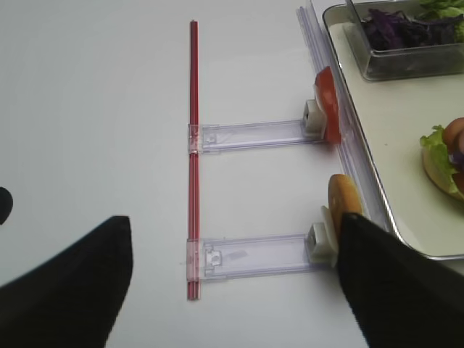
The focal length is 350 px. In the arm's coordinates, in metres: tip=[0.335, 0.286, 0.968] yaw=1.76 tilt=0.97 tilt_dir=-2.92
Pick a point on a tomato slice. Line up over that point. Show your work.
Tomato slice: at (328, 104)
Where the gripper would land: (241, 333)
Offset right in the picture ≈ 0.091 m
Offset up in the picture ≈ 0.198 m
Picture right, in the arm's axes = (cos(yaw), sin(yaw)) = (cos(1.76), sin(1.76)) = (-0.188, 0.982)
Picture up, in the arm's axes = (-sin(yaw), cos(yaw)) = (-0.982, -0.188)
Move = offset right × picture right + offset up × picture up = 0.091 × (-0.188, 0.982) + 0.198 × (-0.982, -0.188) = (-0.212, 0.052) m
Goal = tip + move = (0.335, 0.286) + (-0.212, 0.052) = (0.123, 0.338) m
Distance to move = √((-0.212)² + 0.052²) = 0.218 m
Already lined up (within 0.02 m)? 0.218 ≥ 0.02, so no
